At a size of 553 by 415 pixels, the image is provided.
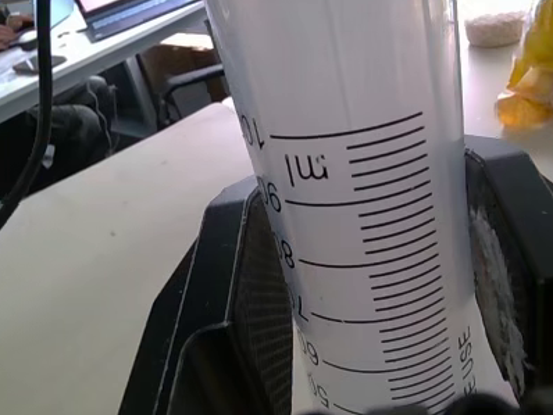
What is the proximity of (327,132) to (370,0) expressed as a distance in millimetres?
18

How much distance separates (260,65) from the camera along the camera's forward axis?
0.236 ft

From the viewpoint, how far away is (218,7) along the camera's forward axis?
7.2cm

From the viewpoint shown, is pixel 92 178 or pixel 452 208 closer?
pixel 452 208

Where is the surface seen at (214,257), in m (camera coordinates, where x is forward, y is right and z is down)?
(0.074, -0.008, 0.006)

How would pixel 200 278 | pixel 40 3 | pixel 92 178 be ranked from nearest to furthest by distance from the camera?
pixel 200 278 → pixel 40 3 → pixel 92 178

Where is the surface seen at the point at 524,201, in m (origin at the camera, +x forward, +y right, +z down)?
(0.069, 0.032, -0.001)

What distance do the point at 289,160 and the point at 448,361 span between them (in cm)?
4.4

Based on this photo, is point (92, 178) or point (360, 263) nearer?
point (360, 263)

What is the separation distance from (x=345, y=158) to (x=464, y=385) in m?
0.050

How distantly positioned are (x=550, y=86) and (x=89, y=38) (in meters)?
0.861

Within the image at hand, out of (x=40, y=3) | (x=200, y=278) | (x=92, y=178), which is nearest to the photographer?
(x=200, y=278)

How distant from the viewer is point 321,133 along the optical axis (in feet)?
0.236

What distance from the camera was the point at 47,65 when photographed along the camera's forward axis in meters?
0.204

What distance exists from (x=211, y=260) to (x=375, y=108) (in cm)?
2.9

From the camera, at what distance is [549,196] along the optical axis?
0.229 feet

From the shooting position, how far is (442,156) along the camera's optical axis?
0.076 metres

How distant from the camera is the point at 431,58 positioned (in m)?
0.071

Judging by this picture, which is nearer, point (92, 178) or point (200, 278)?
point (200, 278)

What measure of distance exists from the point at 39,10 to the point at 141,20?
0.863 m

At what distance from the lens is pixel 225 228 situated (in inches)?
3.12

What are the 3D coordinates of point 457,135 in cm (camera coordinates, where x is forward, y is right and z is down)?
(7.8, 2.6, -1.1)

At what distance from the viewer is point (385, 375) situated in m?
0.090
